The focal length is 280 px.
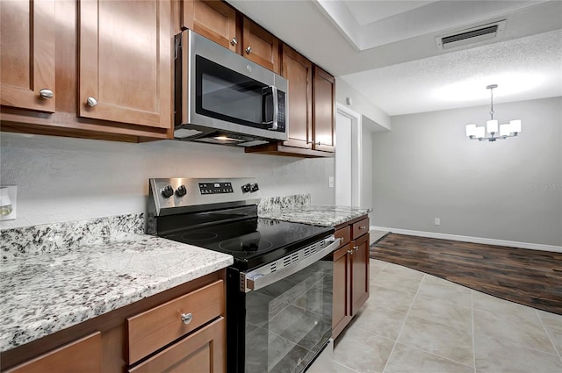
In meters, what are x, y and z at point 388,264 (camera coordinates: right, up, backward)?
(1.45, -1.05, -3.73)

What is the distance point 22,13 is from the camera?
0.80m

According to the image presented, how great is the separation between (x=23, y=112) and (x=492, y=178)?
5843mm

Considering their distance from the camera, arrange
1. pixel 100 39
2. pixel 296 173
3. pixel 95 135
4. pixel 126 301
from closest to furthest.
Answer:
pixel 126 301, pixel 100 39, pixel 95 135, pixel 296 173

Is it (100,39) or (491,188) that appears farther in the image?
(491,188)

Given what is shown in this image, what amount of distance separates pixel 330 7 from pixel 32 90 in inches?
62.6

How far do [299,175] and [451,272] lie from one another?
2401mm

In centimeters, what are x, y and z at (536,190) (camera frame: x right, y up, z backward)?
(406, -7, -441)

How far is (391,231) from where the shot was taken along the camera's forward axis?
5699 millimetres

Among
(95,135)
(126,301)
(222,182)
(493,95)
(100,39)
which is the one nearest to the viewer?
(126,301)

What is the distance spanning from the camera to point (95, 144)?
123cm

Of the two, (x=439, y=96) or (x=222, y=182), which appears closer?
(x=222, y=182)

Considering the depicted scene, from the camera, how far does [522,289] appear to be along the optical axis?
2949 mm

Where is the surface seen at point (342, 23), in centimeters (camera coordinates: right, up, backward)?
(41, 111, -188)

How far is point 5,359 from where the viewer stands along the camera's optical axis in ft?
1.81

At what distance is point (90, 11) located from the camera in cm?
94

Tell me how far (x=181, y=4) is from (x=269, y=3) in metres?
0.51

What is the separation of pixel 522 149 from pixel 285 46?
4636 mm

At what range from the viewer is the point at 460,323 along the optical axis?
7.47 ft

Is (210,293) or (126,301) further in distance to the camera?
(210,293)

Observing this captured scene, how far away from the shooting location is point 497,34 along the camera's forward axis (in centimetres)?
188

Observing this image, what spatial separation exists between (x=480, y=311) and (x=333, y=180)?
72.9 inches

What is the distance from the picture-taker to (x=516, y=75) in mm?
3396
